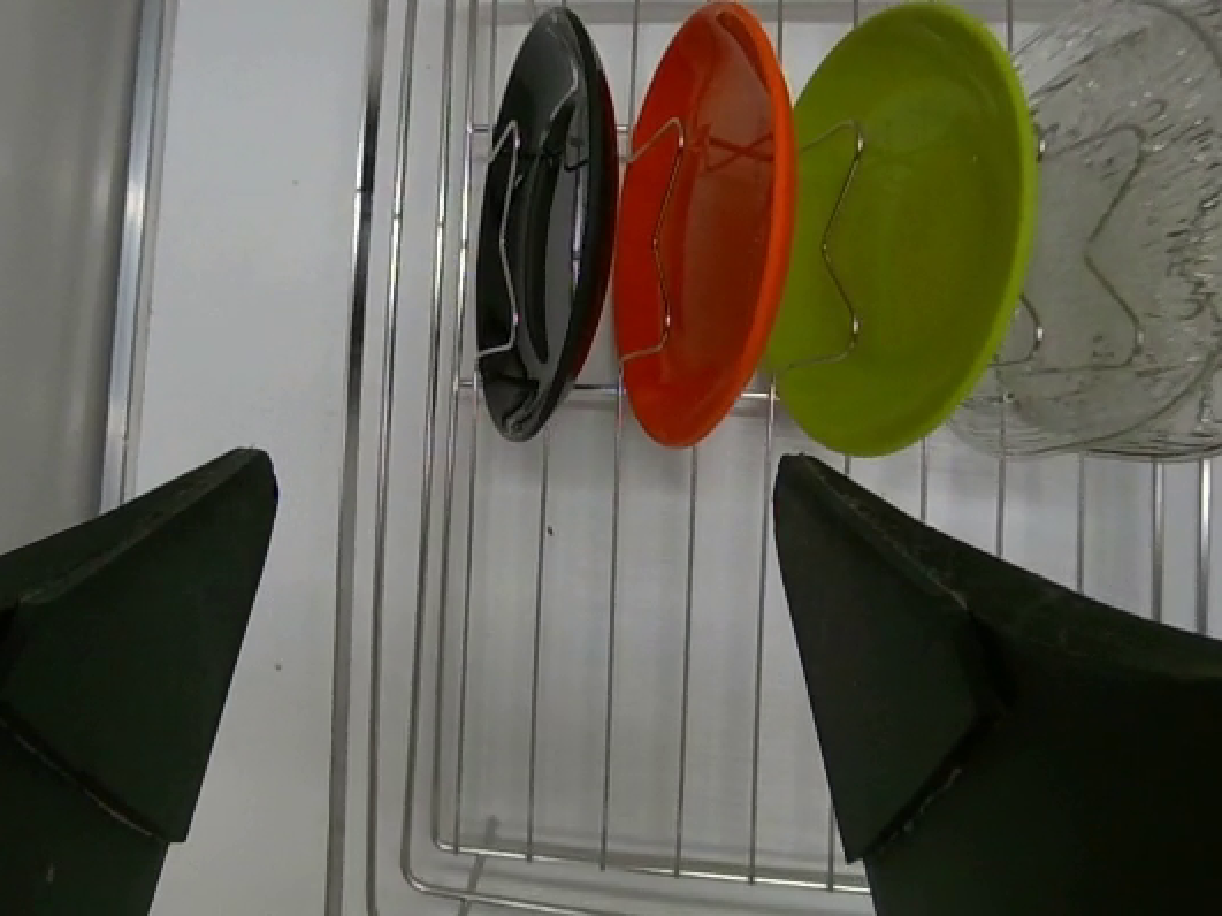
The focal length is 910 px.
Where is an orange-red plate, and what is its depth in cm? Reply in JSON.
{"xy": [703, 238], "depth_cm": 31.2}
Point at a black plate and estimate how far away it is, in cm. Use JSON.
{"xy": [546, 238], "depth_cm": 29.3}
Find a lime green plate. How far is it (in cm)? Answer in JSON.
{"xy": [923, 247], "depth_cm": 27.4}
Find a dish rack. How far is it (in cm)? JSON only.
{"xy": [576, 726], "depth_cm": 38.6}
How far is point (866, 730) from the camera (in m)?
0.105
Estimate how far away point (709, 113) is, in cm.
31.0
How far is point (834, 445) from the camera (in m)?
0.310
